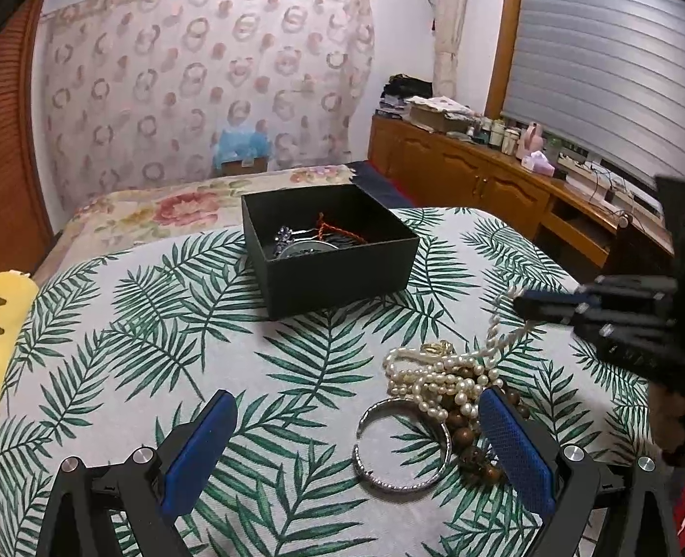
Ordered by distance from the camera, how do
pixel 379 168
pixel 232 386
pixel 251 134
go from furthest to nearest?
pixel 379 168
pixel 251 134
pixel 232 386

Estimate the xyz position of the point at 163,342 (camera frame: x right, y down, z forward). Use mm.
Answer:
(-140, 46, 201)

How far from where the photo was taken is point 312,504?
0.12 meters

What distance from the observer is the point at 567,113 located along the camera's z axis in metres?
1.17

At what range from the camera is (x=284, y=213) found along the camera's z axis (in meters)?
0.31

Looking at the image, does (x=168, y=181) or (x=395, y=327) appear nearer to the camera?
(x=395, y=327)

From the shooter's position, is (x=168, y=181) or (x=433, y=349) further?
(x=168, y=181)

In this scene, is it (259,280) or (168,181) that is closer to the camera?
(259,280)

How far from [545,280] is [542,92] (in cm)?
175.5

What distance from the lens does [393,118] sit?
1.95 metres

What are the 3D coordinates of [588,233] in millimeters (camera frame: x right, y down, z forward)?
(1005, -214, 931)

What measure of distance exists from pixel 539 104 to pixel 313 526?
2.08m

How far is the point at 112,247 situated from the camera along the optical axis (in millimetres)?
776

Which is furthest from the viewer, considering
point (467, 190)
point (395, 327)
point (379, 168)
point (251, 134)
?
point (379, 168)

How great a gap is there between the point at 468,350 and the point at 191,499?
0.22m

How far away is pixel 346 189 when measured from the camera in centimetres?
32.5

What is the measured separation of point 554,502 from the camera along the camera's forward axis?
0.04 meters

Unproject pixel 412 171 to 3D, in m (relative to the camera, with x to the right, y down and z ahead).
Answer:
(0.447, -0.704, 1.851)

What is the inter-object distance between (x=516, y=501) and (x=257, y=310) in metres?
0.24

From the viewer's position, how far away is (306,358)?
205 millimetres

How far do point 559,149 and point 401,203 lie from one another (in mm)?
1015

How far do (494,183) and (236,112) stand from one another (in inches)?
64.29

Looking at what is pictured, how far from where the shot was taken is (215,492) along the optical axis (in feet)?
0.40
